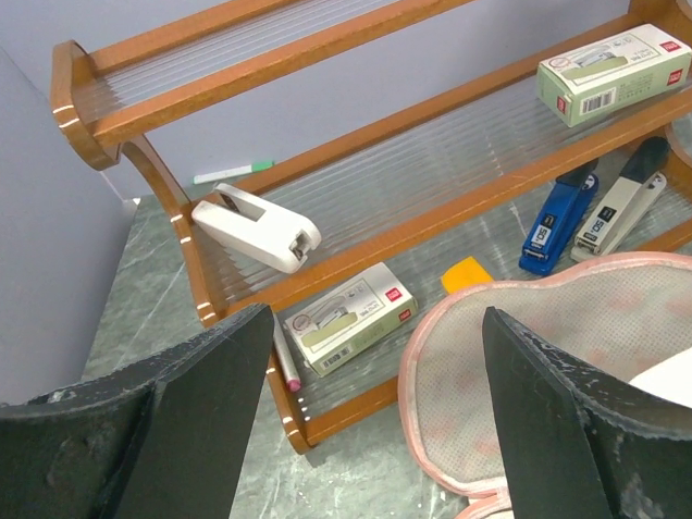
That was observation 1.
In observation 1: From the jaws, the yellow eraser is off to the right as seen in the photo.
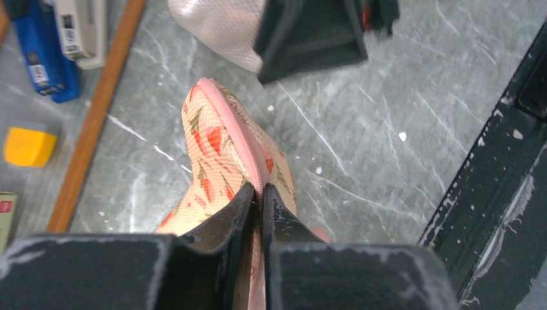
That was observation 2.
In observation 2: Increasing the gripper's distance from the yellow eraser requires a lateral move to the right.
